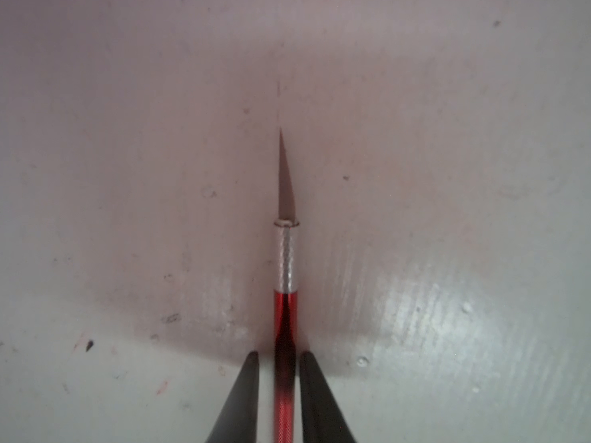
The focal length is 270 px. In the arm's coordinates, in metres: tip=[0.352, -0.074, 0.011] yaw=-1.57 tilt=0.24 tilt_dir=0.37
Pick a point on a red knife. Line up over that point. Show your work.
Red knife: pixel (285, 314)
Going straight down, the gripper lands at: (279, 369)
Error right in the picture ≈ 0.002 m
Error up in the picture ≈ 0.021 m
Picture right, in the arm's axes = (cos(yaw), sin(yaw)) = (cos(-1.57), sin(-1.57)) = (0.001, -1.000)
Picture up, in the arm's axes = (-sin(yaw), cos(yaw)) = (1.000, 0.001)
Move = error right * picture right + error up * picture up = 0.002 * (0.001, -1.000) + 0.021 * (1.000, 0.001) = (0.021, -0.002) m
Target = tip + move = (0.352, -0.074) + (0.021, -0.002) = (0.373, -0.076) m
Distance to move = sqrt(0.021^2 + (-0.002)^2) = 0.021 m
Lined up already (within 0.02 m)? 0.021 >= 0.02, so no
